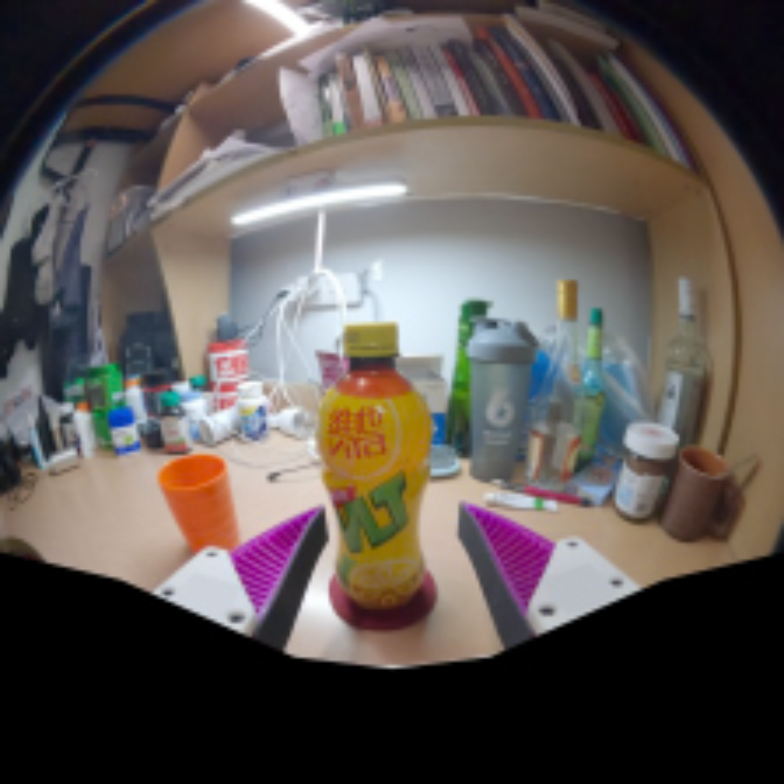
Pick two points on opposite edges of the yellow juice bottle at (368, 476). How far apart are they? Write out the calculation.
True size ~ 5.6 cm
Opposite edges: (324, 478), (429, 474)
Apparent size = sqrt((429 - 324)**2 + (478 - 474)**2) = 105 px
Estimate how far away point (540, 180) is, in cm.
34.7
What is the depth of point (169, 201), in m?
0.315
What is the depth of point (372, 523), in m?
0.154
